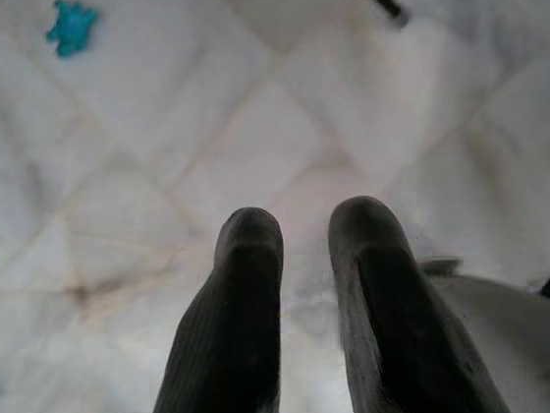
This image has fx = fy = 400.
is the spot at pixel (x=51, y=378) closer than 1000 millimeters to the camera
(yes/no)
yes
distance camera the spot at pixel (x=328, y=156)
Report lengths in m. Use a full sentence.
Looking through the camera, the spot at pixel (x=328, y=156) is about 0.647 meters away.
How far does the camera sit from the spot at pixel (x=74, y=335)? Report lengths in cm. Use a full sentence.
The depth of the spot at pixel (x=74, y=335) is 66.8 centimeters.
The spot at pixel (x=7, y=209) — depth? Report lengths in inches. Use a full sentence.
In this image, the depth of the spot at pixel (x=7, y=209) is roughly 26.9 inches.
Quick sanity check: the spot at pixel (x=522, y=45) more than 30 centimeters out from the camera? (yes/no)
yes
